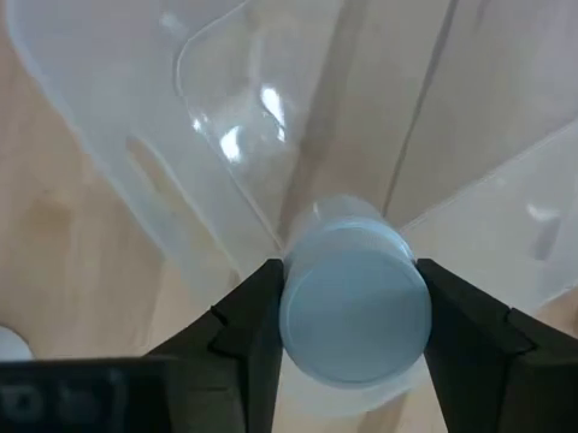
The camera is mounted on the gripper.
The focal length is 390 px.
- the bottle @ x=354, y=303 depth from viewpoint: 8.7 centimetres
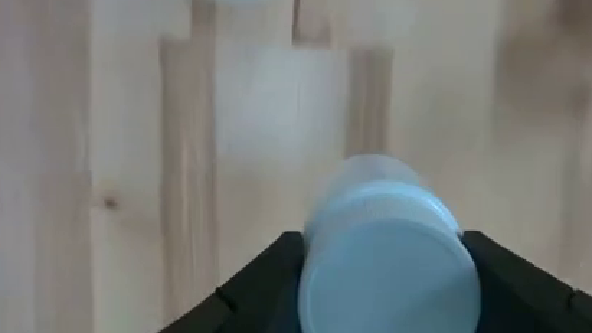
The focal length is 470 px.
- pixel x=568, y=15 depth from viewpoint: 19.0 centimetres
